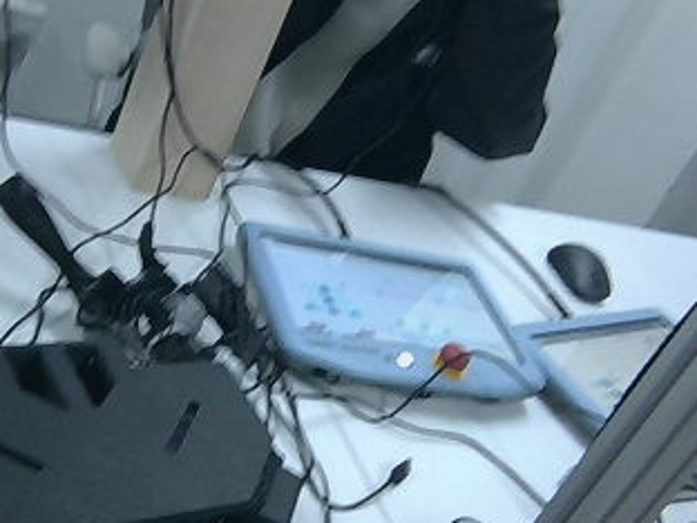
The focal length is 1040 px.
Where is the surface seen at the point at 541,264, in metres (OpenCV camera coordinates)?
(0.250, 0.005, 1.375)

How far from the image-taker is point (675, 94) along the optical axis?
256.8 centimetres

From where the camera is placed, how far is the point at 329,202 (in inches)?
49.19

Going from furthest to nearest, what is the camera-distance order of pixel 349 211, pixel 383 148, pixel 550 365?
pixel 383 148
pixel 349 211
pixel 550 365

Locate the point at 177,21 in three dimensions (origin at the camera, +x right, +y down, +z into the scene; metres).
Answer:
(-0.169, -0.237, 1.023)

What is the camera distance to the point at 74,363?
0.651 meters

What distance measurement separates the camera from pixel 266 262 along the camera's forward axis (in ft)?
3.360

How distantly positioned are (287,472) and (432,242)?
2.182 ft

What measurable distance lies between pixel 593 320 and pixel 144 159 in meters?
0.551

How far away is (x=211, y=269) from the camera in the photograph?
0.913m

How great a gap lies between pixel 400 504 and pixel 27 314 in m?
0.348

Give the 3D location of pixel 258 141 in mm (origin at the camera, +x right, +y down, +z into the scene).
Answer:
(-120, -158, 1372)

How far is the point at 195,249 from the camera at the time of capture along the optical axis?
41.36 inches

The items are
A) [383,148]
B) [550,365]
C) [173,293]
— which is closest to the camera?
[173,293]

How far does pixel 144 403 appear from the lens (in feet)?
2.064

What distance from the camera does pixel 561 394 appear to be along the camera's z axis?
42.50 inches

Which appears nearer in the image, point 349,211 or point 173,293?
point 173,293

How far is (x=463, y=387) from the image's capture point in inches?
39.14

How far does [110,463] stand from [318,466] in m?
0.307

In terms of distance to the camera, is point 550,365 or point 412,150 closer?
point 550,365

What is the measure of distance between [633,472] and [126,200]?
0.631 meters

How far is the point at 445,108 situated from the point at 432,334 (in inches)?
15.41

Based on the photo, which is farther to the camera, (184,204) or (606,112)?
(606,112)
